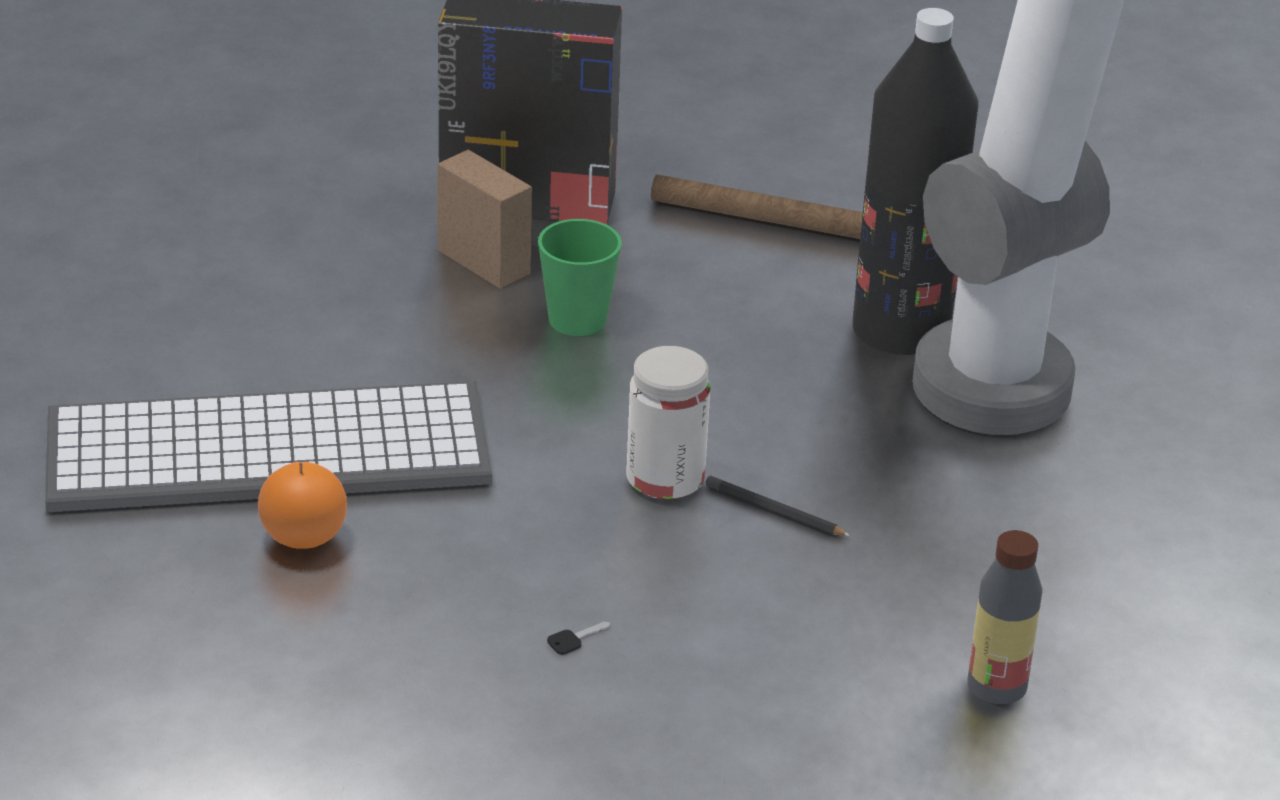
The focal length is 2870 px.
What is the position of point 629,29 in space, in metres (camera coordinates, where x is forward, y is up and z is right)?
(2.967, 0.384, -0.011)

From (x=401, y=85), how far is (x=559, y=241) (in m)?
0.42

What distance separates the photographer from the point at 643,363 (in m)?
2.29

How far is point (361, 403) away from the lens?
7.866ft

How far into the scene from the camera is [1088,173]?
7.667 ft

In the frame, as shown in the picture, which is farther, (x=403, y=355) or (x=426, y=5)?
(x=426, y=5)

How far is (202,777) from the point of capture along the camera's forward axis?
80.94 inches

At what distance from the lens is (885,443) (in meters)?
2.41

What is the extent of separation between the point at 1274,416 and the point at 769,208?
1.666 ft

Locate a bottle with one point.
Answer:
(1006, 621)

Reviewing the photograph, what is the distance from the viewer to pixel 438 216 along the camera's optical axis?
2596 millimetres

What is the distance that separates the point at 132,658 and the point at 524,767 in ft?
1.04

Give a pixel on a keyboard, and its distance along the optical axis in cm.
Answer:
(261, 443), 234.8 cm

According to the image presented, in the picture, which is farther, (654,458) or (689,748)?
(654,458)

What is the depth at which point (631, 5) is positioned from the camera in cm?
300.9

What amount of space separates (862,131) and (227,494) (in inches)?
32.48

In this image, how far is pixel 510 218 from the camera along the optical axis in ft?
8.32

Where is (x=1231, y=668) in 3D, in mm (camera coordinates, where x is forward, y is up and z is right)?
(2191, -205, 452)

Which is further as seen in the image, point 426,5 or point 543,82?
point 426,5
